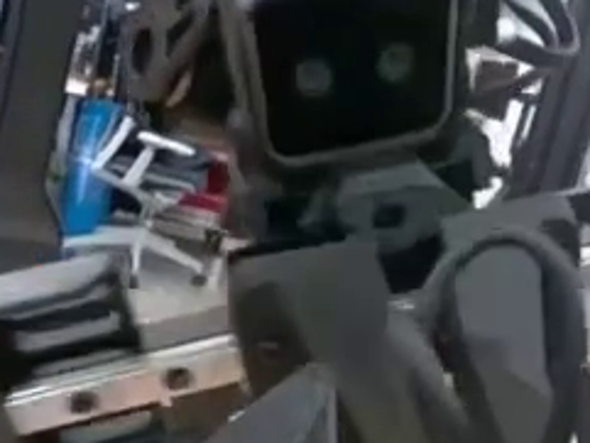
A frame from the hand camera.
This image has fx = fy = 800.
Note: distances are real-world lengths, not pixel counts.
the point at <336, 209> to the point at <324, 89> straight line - 26 mm.
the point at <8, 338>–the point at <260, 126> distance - 67 mm.
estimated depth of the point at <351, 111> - 173 mm.
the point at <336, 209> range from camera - 175 mm.
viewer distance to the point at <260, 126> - 172 mm.
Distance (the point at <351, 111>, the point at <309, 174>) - 18 mm.
